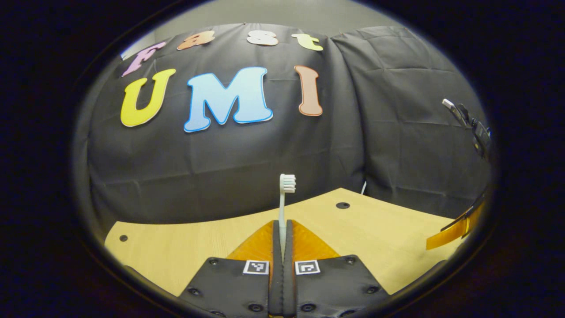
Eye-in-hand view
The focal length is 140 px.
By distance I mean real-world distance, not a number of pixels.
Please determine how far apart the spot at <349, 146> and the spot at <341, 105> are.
about 27.7 centimeters

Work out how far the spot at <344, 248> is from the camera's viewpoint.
about 27.8 centimeters

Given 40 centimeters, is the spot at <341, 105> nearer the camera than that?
no

